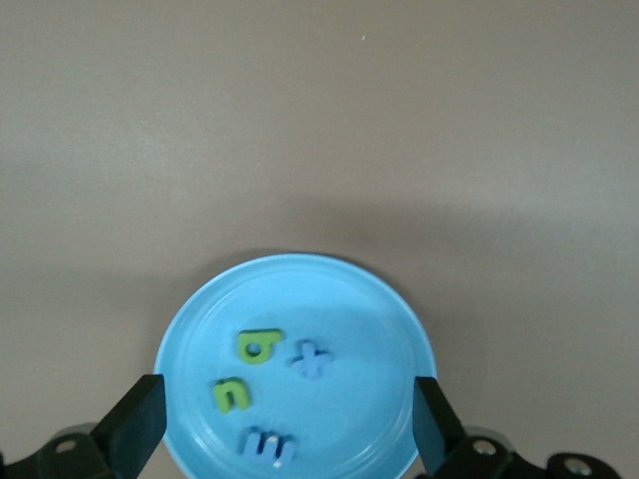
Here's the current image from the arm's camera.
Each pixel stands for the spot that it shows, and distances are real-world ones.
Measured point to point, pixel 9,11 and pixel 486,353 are 17 inches apart.
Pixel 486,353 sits 13 inches from the camera.
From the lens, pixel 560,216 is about 12 inches away.
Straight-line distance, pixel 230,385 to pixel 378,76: 10 inches.
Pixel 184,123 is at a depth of 12 inches.
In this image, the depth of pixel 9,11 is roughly 11 inches.
